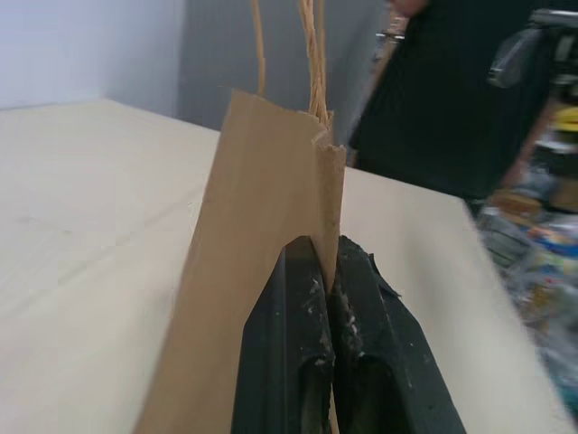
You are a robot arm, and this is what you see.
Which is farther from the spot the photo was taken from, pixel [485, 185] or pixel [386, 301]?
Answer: Pixel [485, 185]
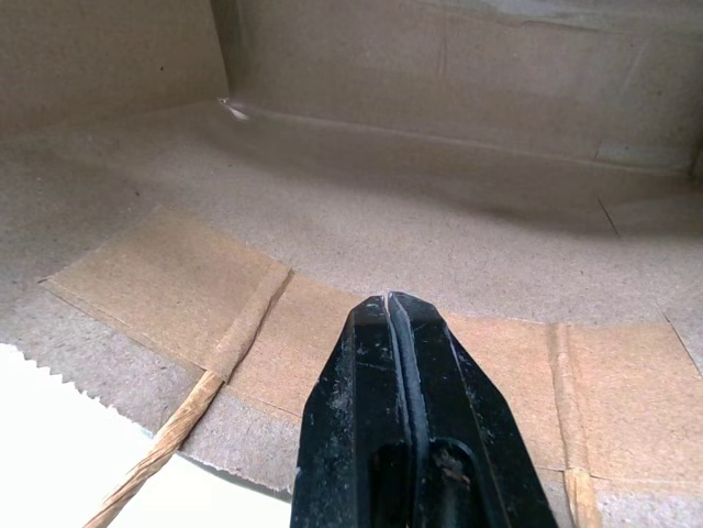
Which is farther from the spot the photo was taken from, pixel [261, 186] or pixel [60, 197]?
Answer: Pixel [261, 186]
